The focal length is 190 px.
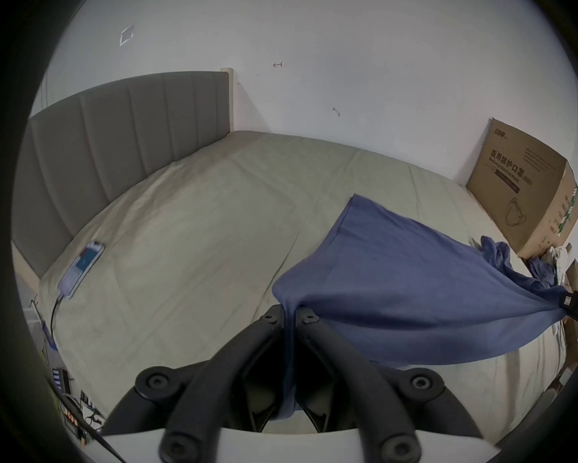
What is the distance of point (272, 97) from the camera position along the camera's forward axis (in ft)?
2.709

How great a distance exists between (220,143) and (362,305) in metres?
0.834

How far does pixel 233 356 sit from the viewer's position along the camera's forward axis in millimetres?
59

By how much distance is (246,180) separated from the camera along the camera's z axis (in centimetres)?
49.2

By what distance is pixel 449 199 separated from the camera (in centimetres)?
56.8

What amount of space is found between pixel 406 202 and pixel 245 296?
20.32 inches

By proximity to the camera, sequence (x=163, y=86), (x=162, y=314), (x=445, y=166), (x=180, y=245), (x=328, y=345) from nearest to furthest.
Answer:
(x=328, y=345), (x=162, y=314), (x=180, y=245), (x=163, y=86), (x=445, y=166)

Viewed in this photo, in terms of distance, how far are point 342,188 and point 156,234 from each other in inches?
18.90

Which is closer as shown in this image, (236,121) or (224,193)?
(224,193)

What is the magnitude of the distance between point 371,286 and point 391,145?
90.5 cm

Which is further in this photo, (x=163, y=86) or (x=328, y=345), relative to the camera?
(x=163, y=86)

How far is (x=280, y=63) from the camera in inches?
27.10

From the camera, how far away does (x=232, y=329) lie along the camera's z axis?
0.687 ft

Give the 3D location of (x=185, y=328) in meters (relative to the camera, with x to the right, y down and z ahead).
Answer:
(-0.136, 0.129, 0.200)

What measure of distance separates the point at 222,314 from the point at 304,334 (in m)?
0.188

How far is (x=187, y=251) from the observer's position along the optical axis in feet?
0.970

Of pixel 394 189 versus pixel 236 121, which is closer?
pixel 394 189

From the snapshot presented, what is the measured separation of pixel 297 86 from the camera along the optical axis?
2.502ft

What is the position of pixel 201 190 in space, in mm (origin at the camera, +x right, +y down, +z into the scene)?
(-228, -106, 441)

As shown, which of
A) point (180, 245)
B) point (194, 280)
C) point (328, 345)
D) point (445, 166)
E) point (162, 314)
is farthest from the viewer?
point (445, 166)

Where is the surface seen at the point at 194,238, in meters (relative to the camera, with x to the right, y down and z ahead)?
(-0.177, 0.014, 0.319)

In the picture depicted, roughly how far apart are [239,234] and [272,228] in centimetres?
6.5

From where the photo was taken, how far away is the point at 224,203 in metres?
0.406
